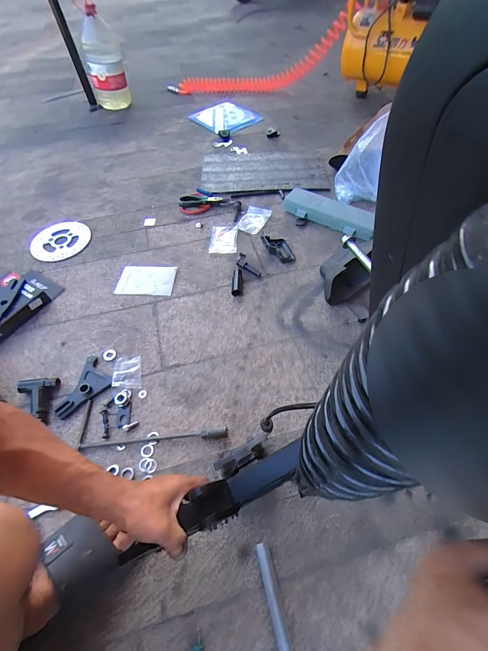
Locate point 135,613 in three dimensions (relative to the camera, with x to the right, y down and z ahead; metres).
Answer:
(-0.158, 0.421, 0.439)

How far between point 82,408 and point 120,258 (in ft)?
1.388

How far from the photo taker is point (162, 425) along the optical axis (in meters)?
0.589

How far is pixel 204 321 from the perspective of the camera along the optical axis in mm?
726

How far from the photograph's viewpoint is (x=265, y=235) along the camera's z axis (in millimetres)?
868

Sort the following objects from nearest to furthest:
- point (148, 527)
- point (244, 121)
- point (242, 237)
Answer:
point (148, 527) → point (242, 237) → point (244, 121)

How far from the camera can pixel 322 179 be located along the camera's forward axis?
1.049m

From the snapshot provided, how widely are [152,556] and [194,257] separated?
0.661 m

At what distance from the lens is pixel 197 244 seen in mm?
860

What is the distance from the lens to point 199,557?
1.547 feet

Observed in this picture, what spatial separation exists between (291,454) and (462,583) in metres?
0.168

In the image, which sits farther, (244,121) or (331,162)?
(244,121)

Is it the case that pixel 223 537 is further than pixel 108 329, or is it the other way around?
pixel 108 329

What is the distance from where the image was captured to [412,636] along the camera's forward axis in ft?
0.626

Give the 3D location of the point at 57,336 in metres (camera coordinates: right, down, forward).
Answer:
(-0.438, 0.025, 0.703)

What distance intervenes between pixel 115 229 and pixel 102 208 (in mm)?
130

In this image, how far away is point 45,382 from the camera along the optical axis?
62.1cm

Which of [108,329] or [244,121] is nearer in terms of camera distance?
[108,329]

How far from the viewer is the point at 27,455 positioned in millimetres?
325

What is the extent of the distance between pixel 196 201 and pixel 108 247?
12.40 inches

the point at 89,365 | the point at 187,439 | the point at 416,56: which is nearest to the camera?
the point at 416,56

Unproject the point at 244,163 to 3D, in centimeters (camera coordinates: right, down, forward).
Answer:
(0.0, -58.7, 107.9)

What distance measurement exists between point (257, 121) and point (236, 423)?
4.172 feet
